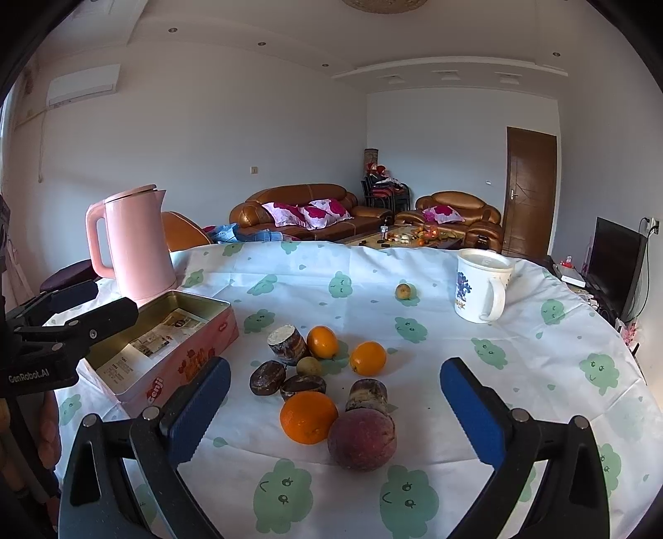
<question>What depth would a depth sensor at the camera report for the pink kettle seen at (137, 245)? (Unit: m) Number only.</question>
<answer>0.37</answer>
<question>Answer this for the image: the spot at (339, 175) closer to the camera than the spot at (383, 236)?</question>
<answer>No.</answer>
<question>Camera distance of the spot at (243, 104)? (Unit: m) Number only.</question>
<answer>2.35</answer>
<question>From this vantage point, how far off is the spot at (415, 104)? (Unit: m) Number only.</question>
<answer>3.51</answer>
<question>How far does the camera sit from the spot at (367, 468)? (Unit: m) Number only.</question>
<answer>0.14</answer>
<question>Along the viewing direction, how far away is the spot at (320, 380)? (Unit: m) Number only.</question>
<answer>0.23</answer>
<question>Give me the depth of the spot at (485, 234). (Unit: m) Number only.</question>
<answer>2.80</answer>
